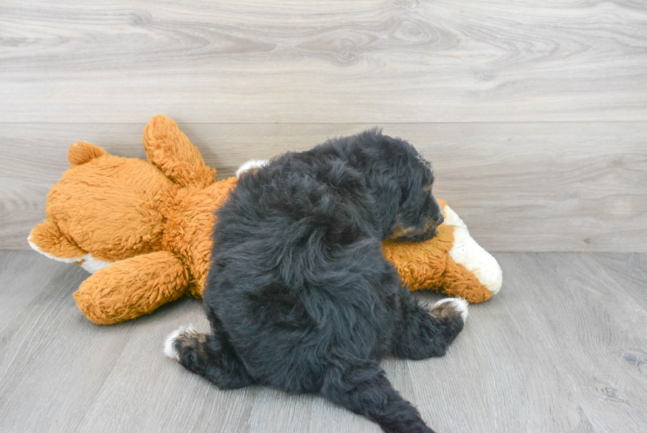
Tell me how far into the scene the plush fox toy at column 180, row 225 sits, measured from the camera. [centimetres] Leave out the unit.
67.5
Along its longest axis, how long is the plush fox toy at column 180, row 225? [centimetres] Leave out the unit.
50.0
